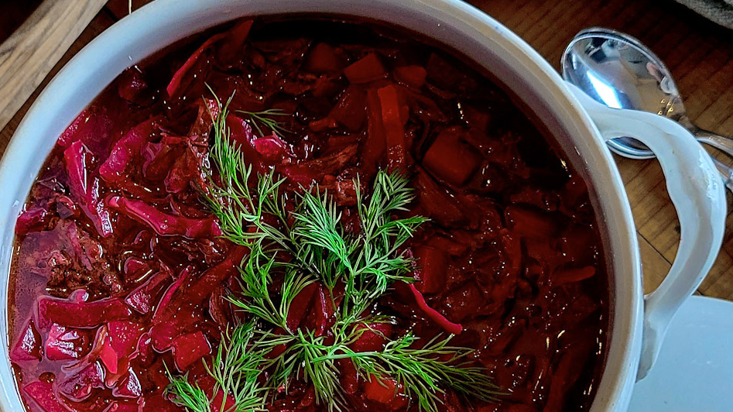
Length of the straight line joining the spot at (236, 320) and the fresh dill sprig garnish at pixel (301, 267)? (in centimetres) Roughly is fine. Answer in JSON. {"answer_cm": 3}
Looking at this photo, would you say the spoon bowl at pixel (621, 79) is nearer to the camera than the fresh dill sprig garnish at pixel (301, 267)? Answer in JSON. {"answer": false}
How far off is the spot at (409, 283) from whoever took this picture? (in centimetres) Roughly is fine. Answer in JSON. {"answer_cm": 52}
Give me the range from the camera to the spot at (515, 185). (in centimetres) Roughly is fine. Answer in JSON. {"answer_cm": 53}
distance from camera to the spot at (236, 320)? (in centimetres) Roughly is fine. Answer in JSON. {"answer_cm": 52}
depth of the spot at (179, 372)
(in centimetres) Roughly is fine. Answer in JSON. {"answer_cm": 52}
